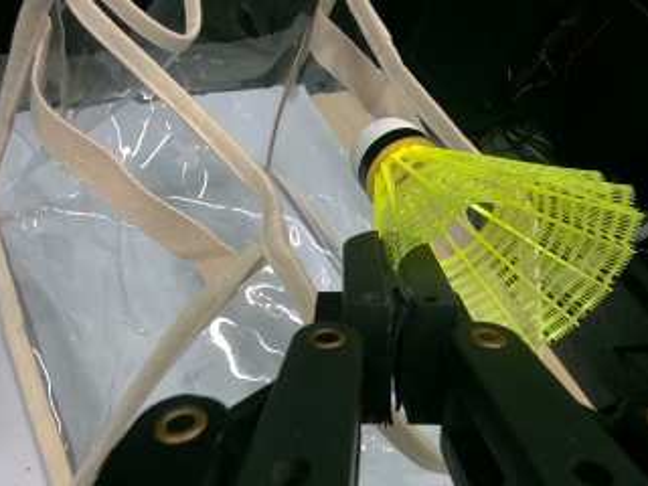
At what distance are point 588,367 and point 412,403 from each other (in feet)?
4.57

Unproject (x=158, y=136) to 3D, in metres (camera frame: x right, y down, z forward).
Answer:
(-0.144, -0.093, 0.393)

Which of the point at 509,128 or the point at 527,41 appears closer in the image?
the point at 527,41

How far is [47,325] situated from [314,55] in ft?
0.82

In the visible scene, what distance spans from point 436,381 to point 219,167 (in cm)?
35.7

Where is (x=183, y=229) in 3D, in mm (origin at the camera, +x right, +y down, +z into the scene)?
(-62, -6, 197)

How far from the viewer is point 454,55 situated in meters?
1.38

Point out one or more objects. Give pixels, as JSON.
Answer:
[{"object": "yellow shuttlecock", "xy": [484, 233]}]

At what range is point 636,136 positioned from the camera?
1.40 metres

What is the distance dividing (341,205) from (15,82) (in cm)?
26.8

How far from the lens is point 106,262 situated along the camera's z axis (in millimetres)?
330

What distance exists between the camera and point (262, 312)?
1.140ft

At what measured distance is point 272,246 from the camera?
0.16m

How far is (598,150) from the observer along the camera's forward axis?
152.8 cm

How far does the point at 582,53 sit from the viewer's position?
1508 millimetres

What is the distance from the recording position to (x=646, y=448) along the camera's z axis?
5.2cm

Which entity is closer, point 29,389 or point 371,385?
point 371,385

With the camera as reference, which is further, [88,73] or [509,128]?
[509,128]
